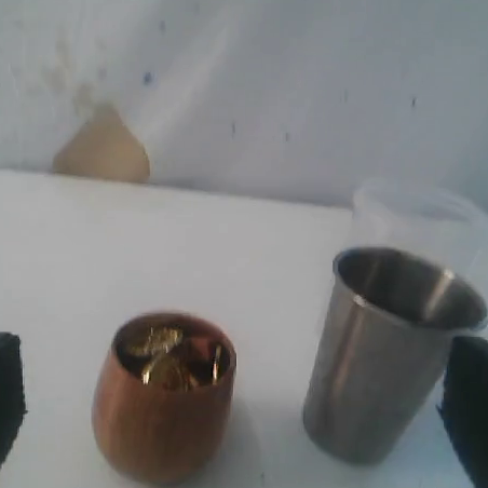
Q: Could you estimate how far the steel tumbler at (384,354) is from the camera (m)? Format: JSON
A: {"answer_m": 0.281}
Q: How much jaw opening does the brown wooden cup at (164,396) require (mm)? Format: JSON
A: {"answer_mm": 70}
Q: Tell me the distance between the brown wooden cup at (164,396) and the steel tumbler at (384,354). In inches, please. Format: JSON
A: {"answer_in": 4.6}
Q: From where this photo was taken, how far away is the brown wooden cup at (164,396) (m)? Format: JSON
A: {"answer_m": 0.251}
